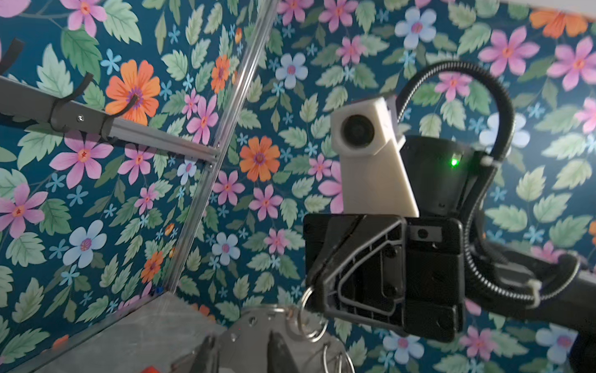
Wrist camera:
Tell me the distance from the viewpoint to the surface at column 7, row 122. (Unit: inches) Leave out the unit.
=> 10.6
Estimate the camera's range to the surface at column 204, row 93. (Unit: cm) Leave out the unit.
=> 63.8
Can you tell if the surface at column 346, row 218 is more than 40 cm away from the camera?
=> No.
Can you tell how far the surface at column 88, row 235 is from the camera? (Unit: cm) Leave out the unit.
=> 44.3
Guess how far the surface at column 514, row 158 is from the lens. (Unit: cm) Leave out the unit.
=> 71.3
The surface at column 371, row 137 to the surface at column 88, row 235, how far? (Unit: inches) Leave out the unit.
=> 19.9
